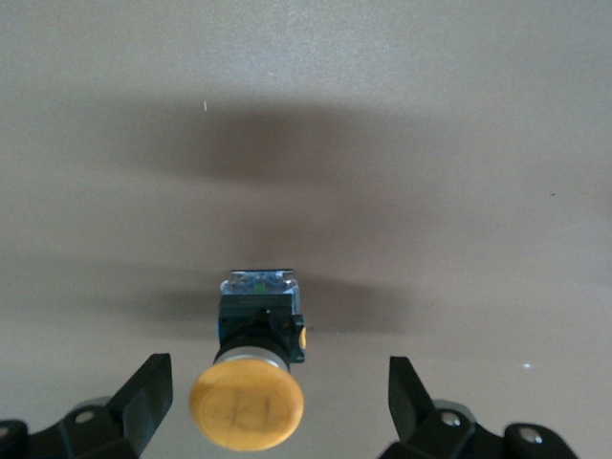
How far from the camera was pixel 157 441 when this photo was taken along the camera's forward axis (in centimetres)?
22.7

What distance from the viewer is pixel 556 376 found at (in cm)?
22.3

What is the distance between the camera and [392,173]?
177mm

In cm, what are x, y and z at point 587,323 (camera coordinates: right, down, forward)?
(16.1, 5.3, 21.1)

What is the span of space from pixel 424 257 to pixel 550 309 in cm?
8.3

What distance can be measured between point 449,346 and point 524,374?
54 mm

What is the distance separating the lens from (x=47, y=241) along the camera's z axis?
7.14 inches

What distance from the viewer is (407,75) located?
0.532 ft

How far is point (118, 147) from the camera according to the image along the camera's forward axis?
168 millimetres

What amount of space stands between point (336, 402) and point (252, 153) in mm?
154

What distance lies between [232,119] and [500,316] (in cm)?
17.8

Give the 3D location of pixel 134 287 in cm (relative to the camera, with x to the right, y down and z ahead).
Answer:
(-9.1, 2.9, 19.2)

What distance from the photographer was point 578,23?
0.518 feet

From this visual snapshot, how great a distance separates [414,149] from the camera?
173 mm

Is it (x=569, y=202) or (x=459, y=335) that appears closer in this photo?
(x=569, y=202)

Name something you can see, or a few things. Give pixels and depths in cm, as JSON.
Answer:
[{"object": "yellow button", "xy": [247, 406], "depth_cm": 12.2}]

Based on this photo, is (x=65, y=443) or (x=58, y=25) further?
(x=58, y=25)

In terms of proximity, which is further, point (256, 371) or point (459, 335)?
point (459, 335)
